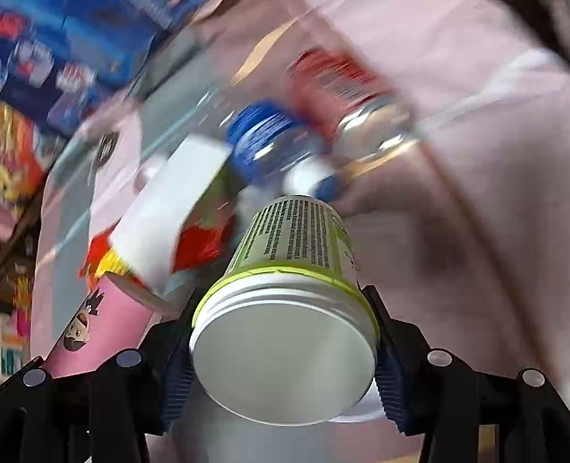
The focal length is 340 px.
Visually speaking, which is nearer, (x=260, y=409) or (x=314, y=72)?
(x=260, y=409)

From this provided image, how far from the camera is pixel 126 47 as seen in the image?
1.386 ft

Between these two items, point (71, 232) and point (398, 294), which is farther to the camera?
point (71, 232)

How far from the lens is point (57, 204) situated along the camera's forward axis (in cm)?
59.9

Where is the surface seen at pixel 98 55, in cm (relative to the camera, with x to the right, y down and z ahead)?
(-29.6, -27.3, 41.6)

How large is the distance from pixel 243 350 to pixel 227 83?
370 mm

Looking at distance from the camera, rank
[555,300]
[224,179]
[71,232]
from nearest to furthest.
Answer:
1. [555,300]
2. [224,179]
3. [71,232]

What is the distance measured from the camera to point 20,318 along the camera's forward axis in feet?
3.17

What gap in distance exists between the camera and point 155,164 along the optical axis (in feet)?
1.20

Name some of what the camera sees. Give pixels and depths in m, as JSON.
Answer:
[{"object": "small white bottle", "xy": [290, 296], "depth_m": 0.076}]

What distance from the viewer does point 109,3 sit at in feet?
1.14

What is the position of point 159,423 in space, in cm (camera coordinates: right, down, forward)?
(-2.9, 4.5, 6.5)

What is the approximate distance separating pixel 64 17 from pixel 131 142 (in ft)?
0.76

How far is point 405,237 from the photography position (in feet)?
0.68

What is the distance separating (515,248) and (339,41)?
24.7cm

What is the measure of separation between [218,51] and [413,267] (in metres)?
0.36

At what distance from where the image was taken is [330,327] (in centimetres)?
7.7

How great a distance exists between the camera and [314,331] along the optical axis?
3.07 inches
